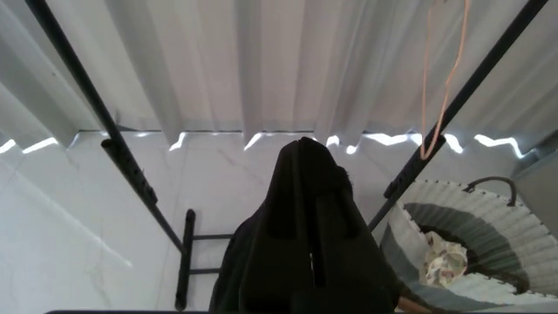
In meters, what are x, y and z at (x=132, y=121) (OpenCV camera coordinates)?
(-0.756, -0.185, 1.458)

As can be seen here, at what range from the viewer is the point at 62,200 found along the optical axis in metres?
1.254

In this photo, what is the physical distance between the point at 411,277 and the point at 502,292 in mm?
235

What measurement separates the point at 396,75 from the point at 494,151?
867 millimetres

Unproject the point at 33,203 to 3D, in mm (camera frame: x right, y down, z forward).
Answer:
(-1083, 206, 1237)

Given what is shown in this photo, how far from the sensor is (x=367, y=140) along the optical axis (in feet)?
5.107

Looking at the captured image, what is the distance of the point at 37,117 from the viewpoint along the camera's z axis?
1236mm

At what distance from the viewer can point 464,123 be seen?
143.2 cm

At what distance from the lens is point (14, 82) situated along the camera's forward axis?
3.660 feet

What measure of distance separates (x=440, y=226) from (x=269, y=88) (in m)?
0.916

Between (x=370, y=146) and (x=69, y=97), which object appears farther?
(x=370, y=146)

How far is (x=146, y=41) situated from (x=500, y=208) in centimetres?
136.6

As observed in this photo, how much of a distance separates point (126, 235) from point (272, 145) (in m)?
0.799

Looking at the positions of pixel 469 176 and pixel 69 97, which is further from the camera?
pixel 469 176

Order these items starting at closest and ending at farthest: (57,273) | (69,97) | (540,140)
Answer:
1. (57,273)
2. (69,97)
3. (540,140)

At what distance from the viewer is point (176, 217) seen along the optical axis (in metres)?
1.256

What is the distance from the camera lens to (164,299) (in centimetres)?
106.2

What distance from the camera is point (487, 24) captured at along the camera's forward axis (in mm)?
1018

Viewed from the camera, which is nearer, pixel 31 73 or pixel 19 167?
pixel 31 73

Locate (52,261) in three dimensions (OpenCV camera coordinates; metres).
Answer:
(-0.897, 0.414, 1.111)

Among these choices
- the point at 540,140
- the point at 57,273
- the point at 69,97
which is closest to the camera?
the point at 57,273

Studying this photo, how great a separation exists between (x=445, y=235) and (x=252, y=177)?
0.873 meters

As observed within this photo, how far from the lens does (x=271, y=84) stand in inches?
49.69
